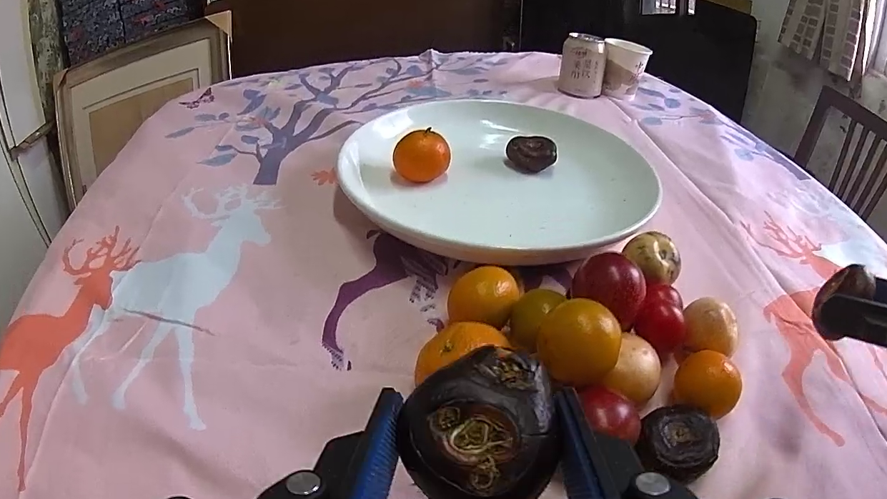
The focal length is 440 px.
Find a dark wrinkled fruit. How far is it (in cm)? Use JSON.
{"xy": [480, 448], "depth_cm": 9.9}
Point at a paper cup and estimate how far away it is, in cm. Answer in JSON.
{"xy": [627, 58], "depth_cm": 54.2}
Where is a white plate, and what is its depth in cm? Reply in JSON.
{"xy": [484, 213], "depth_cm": 32.0}
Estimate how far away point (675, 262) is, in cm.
25.8
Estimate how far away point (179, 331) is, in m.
0.219
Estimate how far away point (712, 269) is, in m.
0.299
